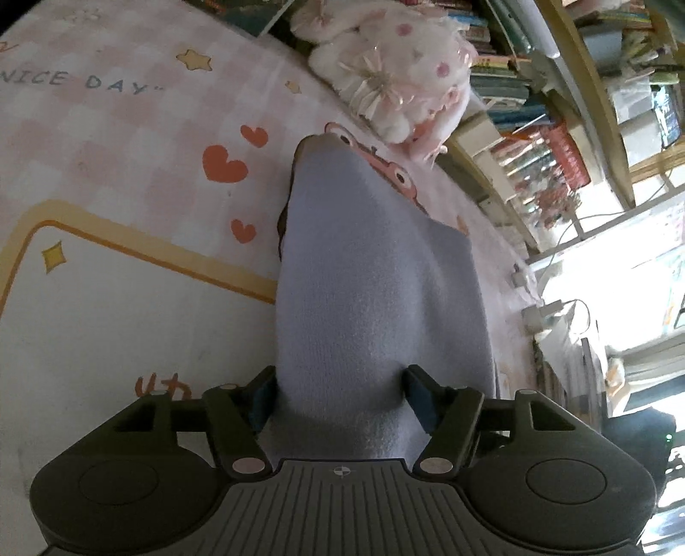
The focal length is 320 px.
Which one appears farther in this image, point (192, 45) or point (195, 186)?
point (192, 45)

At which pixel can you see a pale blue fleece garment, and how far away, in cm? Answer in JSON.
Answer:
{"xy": [367, 278], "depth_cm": 14.6}

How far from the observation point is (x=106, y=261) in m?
0.119

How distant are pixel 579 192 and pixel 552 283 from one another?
0.394 metres

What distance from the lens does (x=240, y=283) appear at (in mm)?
168

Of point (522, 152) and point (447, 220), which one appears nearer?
point (447, 220)

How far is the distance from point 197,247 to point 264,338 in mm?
61

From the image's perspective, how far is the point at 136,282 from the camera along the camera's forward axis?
0.128m

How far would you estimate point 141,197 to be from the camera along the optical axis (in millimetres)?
140

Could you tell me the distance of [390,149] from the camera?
36.3 cm

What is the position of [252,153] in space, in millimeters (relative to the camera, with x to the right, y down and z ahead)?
(-65, -101, 206)

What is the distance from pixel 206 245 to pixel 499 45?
0.522 metres

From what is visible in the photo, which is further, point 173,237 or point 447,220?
point 447,220

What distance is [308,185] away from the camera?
0.170 m

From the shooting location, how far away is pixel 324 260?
14.5cm

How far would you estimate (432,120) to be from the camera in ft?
1.082

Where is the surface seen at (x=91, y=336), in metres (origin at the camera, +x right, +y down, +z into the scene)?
(-0.108, 0.018, 0.105)

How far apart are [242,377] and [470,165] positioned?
502mm

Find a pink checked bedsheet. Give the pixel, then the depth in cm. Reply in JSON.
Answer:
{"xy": [128, 128], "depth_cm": 14.2}
